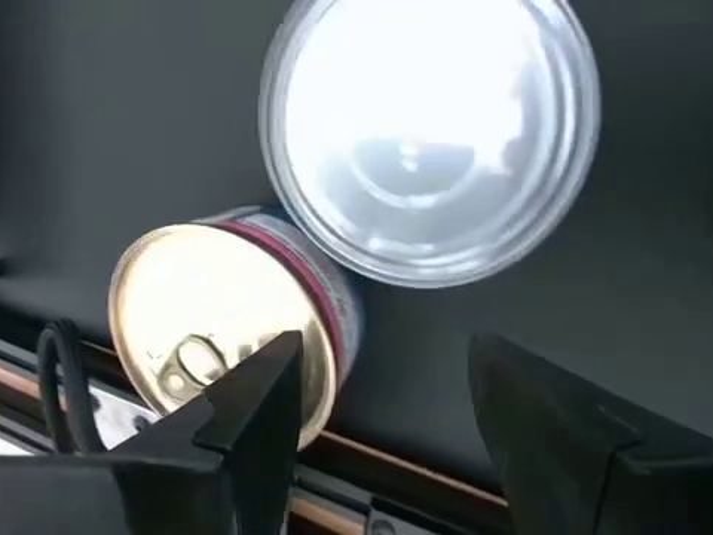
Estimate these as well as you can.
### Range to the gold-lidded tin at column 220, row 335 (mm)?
approximately 150 mm

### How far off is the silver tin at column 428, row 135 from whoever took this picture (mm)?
approximately 127 mm

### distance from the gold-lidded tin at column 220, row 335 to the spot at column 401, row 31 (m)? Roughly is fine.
approximately 0.10 m

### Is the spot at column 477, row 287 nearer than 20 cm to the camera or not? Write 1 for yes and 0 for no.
1

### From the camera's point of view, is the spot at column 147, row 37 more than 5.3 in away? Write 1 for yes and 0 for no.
1

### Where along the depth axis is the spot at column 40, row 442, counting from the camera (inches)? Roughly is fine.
approximately 10 in

